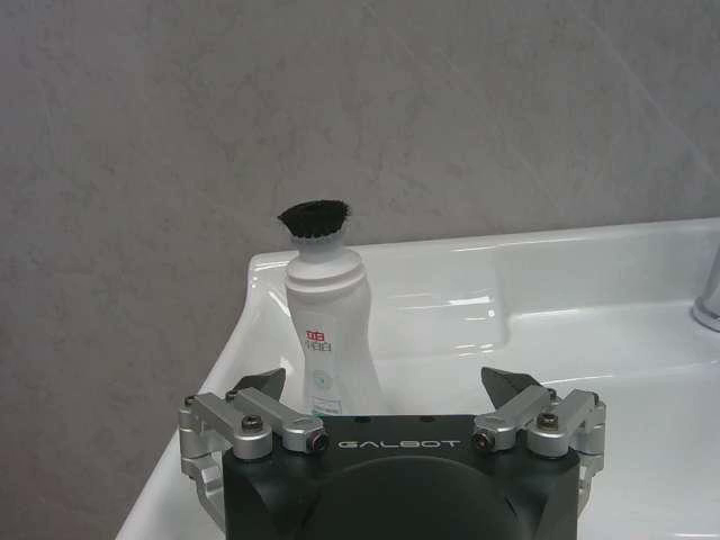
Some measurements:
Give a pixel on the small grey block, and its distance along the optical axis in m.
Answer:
not in frame
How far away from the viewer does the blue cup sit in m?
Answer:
can't see any blue cup
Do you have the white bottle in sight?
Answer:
yes
